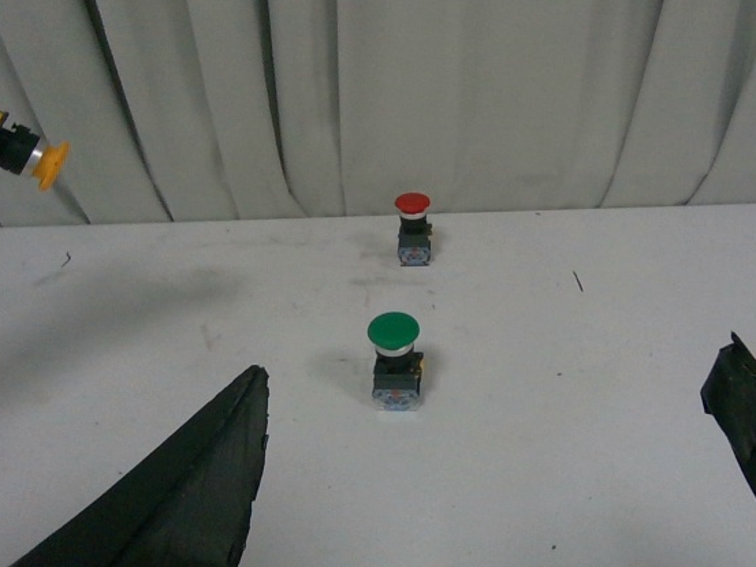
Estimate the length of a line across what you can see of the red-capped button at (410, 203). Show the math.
Actual size ≈ 3.6 cm
Opposite edges: (395, 203), (429, 203)
Size in the image = 429 - 395 = 34 px
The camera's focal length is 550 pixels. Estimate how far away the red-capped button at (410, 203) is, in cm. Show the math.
Depth = focal length · actual size / size in the image = 550 · 3.6 / 34 = 58.2 cm
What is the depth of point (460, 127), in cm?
62.7
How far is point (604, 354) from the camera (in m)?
0.483
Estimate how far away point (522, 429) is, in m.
0.414
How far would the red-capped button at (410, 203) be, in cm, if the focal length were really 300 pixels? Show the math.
Depth = focal length · actual size / size in the image = 300 · 3.6 / 34 = 31.8 cm
